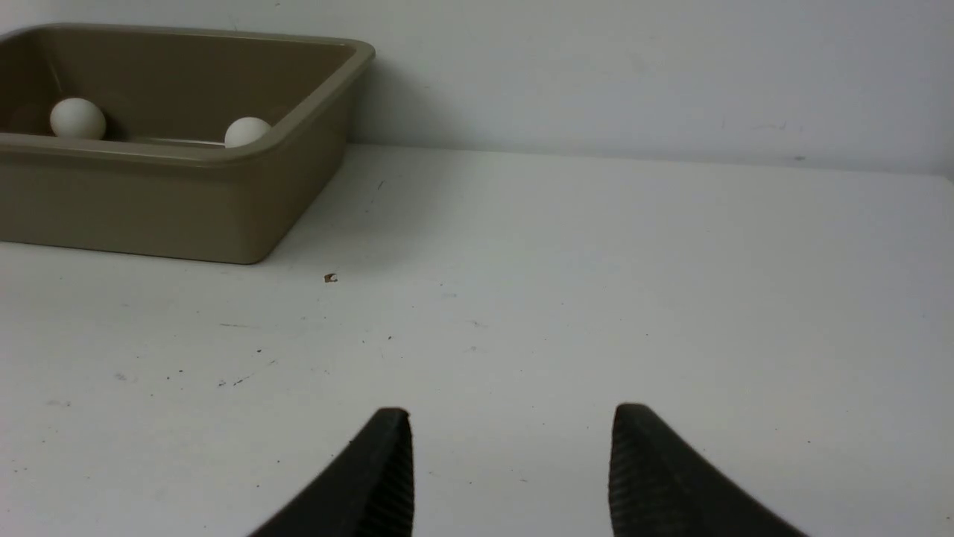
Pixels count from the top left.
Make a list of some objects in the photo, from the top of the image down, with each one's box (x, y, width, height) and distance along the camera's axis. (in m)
brown plastic bin: [0, 24, 374, 239], 0.596 m
white ball: [50, 98, 57, 41], 0.554 m
white ball: [224, 117, 47, 31], 0.524 m

